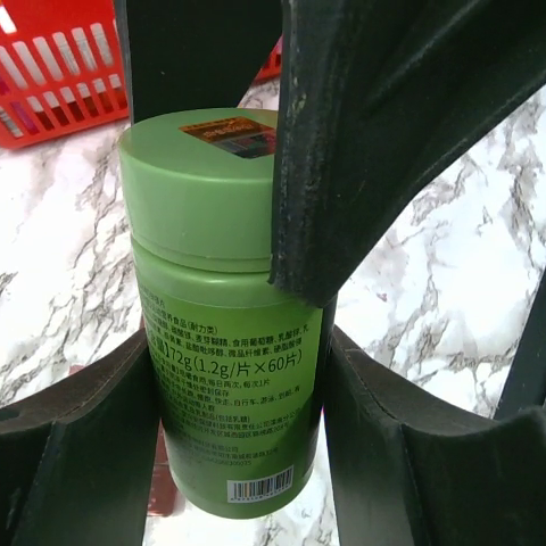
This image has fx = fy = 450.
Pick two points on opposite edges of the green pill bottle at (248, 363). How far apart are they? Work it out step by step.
Real size: about 11.1 cm
Edges: (204, 111), (274, 510)
Size in pixels = sqrt((274 - 204)^2 + (510 - 111)^2) = 405 px
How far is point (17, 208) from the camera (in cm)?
39.5
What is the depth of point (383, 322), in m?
0.351
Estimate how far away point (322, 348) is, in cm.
10.9
